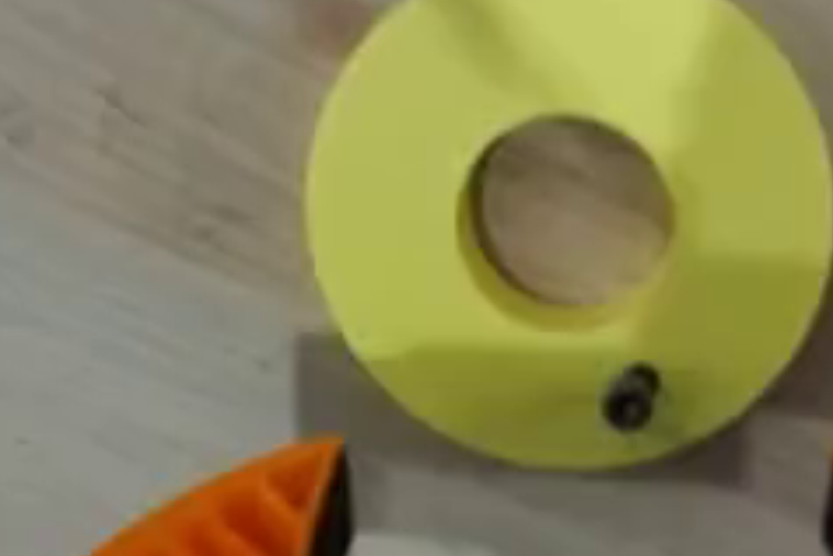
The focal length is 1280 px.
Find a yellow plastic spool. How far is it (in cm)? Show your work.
Pixel: (565, 29)
Edges: (384, 18), (760, 394)
Size in pixels = √((760 - 384)² + (394 - 18)²) = 532 px
Physical size ≈ 8.9 cm
Depth = focal length × physical size / size in pixels = 1280 × 8.9 / 532 = 21.4 cm
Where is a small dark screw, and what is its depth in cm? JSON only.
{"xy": [628, 407], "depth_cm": 22.1}
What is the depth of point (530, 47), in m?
0.204
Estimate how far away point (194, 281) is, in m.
0.243
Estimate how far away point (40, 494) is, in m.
0.264
